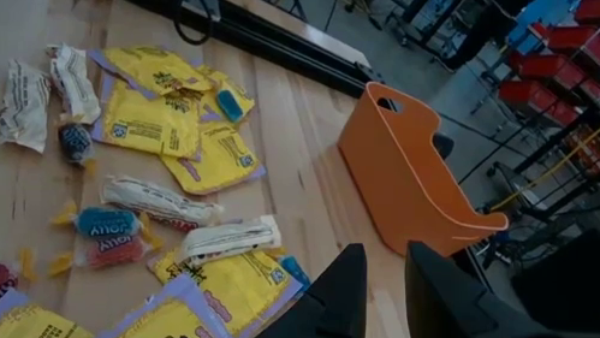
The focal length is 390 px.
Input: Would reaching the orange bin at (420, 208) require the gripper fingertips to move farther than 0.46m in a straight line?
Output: No.
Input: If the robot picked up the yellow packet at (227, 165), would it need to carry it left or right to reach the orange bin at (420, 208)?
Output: Right.
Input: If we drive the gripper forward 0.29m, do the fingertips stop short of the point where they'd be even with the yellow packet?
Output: No.
